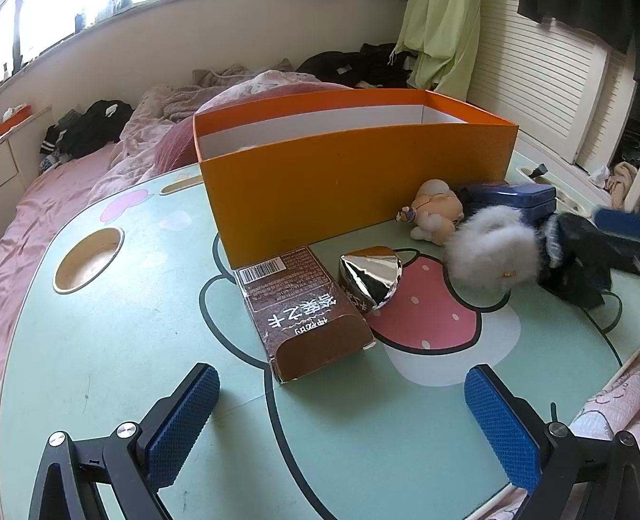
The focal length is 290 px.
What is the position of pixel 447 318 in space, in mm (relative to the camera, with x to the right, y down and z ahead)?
(63, 28, 132)

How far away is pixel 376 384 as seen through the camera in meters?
0.110

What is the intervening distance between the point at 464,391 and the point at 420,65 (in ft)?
4.088

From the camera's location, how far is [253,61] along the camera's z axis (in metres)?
1.102

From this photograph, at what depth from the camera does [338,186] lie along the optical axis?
0.521 ft

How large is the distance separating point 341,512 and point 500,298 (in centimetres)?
13.4

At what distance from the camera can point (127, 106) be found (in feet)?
3.029

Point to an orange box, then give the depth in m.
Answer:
[356, 175], 0.158 m

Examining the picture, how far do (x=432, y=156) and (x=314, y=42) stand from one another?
1370mm

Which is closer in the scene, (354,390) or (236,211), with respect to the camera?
(354,390)

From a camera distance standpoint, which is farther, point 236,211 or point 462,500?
point 236,211

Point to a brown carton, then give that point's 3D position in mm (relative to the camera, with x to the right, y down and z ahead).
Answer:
(303, 317), at (-6, 22, 112)

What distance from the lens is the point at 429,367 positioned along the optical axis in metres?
0.114

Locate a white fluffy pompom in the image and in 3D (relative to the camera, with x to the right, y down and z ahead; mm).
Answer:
(493, 251), at (86, -6, 126)

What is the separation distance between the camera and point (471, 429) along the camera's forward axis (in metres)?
0.090

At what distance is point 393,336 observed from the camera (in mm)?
127

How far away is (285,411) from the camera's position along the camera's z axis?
0.103 metres

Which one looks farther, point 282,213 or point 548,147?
point 548,147

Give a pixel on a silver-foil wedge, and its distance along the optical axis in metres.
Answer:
(374, 279), 0.123 metres

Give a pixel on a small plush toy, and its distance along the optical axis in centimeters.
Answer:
(436, 209), 15.9 centimeters

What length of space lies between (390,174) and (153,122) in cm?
105.0

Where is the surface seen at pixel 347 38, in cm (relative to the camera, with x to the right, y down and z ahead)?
(11.0, -110.8, 113.6)
